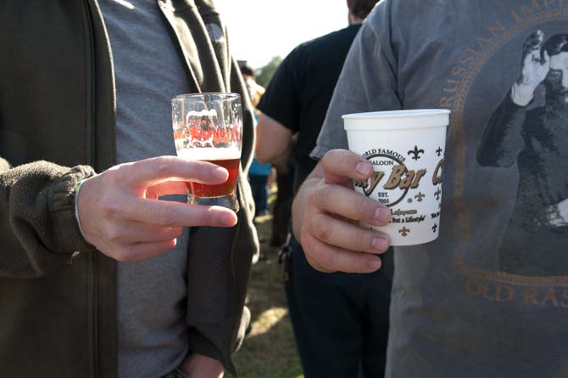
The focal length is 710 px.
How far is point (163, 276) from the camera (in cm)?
78.6
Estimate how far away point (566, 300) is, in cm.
65.9
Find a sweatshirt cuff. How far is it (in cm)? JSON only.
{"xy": [69, 211], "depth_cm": 60.6}
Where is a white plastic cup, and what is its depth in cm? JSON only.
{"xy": [403, 168], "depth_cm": 62.3}
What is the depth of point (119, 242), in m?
0.587
